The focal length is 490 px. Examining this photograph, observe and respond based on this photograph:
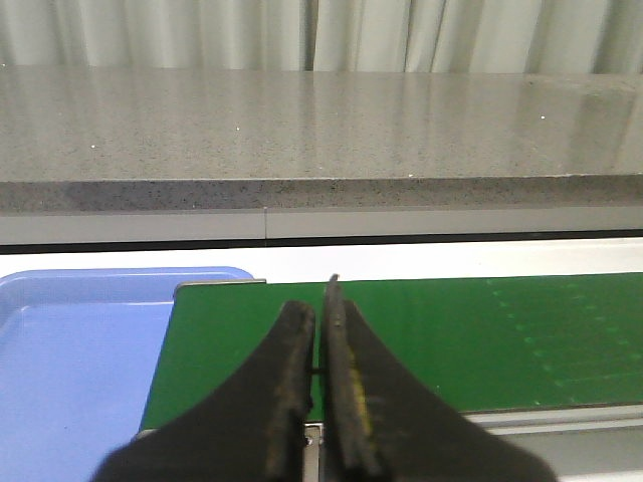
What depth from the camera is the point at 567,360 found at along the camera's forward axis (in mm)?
361

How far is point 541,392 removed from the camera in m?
0.34

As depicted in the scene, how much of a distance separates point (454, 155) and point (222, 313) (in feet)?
1.34

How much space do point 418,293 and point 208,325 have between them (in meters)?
0.18

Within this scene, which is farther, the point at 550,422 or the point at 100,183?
the point at 100,183

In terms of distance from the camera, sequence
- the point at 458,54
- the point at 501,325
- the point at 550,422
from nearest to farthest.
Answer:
the point at 550,422 < the point at 501,325 < the point at 458,54

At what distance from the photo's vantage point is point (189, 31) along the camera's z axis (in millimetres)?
1076

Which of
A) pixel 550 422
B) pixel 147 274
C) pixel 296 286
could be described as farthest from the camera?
pixel 147 274

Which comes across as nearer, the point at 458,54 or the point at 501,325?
the point at 501,325

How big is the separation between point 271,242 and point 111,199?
0.640ft

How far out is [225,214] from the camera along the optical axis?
601mm

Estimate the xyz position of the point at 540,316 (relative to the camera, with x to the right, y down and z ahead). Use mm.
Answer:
(177, 80, 404)

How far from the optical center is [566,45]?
1.15 meters

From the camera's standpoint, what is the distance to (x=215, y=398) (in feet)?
0.24

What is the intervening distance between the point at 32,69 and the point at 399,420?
4.017 ft

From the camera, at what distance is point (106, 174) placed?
0.57m

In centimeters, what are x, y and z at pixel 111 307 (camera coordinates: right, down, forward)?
(-21.7, 9.1, 50.8)

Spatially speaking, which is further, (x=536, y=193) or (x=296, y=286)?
(x=536, y=193)

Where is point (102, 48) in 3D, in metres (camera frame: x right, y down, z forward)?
(-0.472, -0.366, 1.069)

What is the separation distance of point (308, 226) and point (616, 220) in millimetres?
408

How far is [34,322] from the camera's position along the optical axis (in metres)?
0.49

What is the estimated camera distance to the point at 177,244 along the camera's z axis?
0.62 m

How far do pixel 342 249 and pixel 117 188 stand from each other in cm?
27.6
